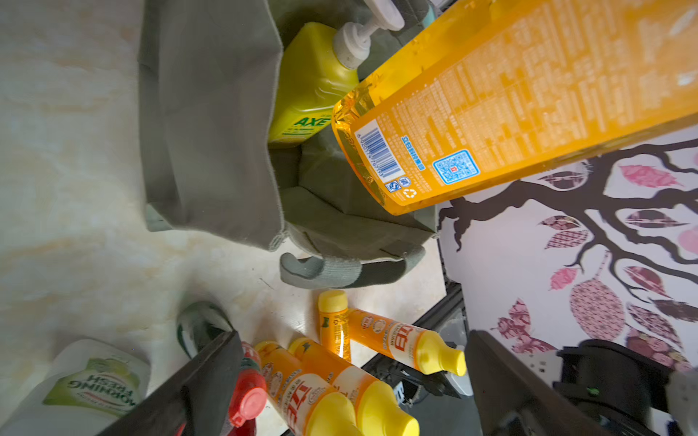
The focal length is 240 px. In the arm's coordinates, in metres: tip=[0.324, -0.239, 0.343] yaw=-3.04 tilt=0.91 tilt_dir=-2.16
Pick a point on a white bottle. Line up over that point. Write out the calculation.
White bottle: at (93, 386)
Where the gripper would land: (205, 283)
Offset right in the image ~ -0.089 m
Offset up in the image ~ -0.063 m
Image right, in the arm's axes = (cos(yaw), sin(yaw)) = (cos(-3.04), sin(-3.04)) = (-0.995, -0.101)
Image up, in the arm's axes = (-sin(yaw), cos(yaw)) = (0.101, -0.995)
Move = offset right * image right + offset up * image up = -0.089 * (-0.995, -0.101) + (-0.063) * (0.101, -0.995) = (0.082, 0.072) m
New position = tip + move = (0.324, -0.239) + (0.082, 0.072) = (0.406, -0.167) m
Length of the move = sqrt(0.082**2 + 0.072**2) = 0.109 m
Lined up already (within 0.02 m)? 0.109 >= 0.02, so no
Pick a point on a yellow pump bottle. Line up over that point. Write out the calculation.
Yellow pump bottle: at (325, 53)
Where the gripper would land: (205, 283)
Offset right in the image ~ 0.047 m
Offset up in the image ~ 0.218 m
Image right, in the arm's axes = (cos(yaw), sin(yaw)) = (cos(-3.04), sin(-3.04)) = (-0.995, -0.101)
Image up, in the arm's axes = (-sin(yaw), cos(yaw)) = (0.101, -0.995)
Move = offset right * image right + offset up * image up = 0.047 * (-0.995, -0.101) + 0.218 * (0.101, -0.995) = (-0.025, -0.222) m
New position = tip + move = (0.324, -0.239) + (-0.025, -0.222) = (0.299, -0.461) m
Length of the move = sqrt((-0.025)**2 + (-0.222)**2) = 0.223 m
Lined up already (within 0.02 m)? 0.223 >= 0.02, so no
